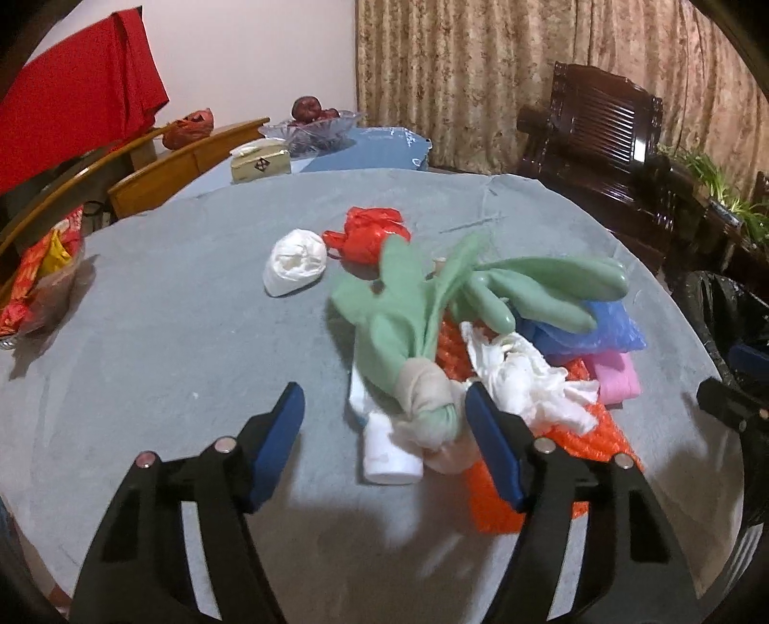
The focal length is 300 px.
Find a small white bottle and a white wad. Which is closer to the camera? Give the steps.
Small white bottle: at (385, 447), depth: about 11.9 cm
White wad: at (296, 261), depth: about 23.5 cm
Comparison: 11.9 < 23.5
Answer: small white bottle
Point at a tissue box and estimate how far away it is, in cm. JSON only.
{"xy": [260, 162], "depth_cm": 47.1}
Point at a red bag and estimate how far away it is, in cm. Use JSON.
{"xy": [370, 232], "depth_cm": 24.3}
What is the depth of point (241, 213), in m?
0.383
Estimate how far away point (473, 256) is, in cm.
16.3
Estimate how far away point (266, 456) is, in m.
0.070
